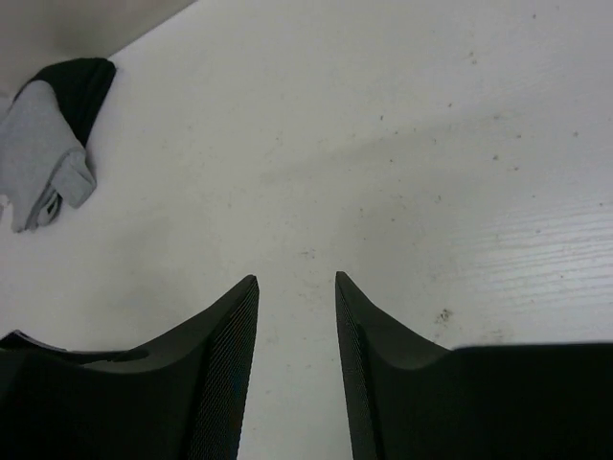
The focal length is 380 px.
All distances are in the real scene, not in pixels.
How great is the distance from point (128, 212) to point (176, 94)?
15.6 centimetres

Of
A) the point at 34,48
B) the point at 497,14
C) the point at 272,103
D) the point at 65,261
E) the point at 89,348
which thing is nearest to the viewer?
the point at 497,14

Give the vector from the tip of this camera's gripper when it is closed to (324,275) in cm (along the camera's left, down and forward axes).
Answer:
(-1.7, 1.3, 14.3)

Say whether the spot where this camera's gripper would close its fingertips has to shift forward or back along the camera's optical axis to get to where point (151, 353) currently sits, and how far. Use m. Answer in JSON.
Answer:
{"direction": "back", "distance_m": 0.072}

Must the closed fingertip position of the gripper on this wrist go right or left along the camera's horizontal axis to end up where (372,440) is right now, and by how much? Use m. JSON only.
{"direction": "right", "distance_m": 0.016}

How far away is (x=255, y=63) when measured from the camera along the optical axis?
402mm

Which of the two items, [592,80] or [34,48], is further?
[34,48]

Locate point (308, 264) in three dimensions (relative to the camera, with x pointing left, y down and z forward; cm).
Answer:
(-0.1, 2.4, 30.2)

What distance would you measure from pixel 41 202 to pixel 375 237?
49.9 centimetres

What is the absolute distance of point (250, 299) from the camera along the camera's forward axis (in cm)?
12.9

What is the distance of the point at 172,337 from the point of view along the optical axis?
0.088 meters

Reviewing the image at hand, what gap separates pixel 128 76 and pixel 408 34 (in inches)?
16.29

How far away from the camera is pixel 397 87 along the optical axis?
0.303 metres

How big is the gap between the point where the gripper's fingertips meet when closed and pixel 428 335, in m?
0.133

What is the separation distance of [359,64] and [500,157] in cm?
15.2

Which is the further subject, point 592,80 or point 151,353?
point 592,80

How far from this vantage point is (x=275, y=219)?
331mm

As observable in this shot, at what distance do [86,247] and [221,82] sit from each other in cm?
27.1

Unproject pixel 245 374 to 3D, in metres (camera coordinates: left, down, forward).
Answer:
(0.020, 0.045, 0.119)

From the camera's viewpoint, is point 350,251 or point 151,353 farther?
point 350,251

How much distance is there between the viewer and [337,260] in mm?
290

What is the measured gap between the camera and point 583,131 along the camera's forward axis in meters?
0.226

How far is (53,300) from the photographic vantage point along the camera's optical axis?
488 millimetres

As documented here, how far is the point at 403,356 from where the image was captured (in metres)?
0.073

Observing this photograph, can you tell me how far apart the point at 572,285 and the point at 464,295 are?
0.058 m

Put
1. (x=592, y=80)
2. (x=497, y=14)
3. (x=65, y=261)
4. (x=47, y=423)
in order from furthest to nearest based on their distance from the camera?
(x=65, y=261) → (x=497, y=14) → (x=592, y=80) → (x=47, y=423)

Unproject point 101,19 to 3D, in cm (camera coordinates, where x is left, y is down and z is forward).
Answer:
(31.6, -32.6, 56.7)
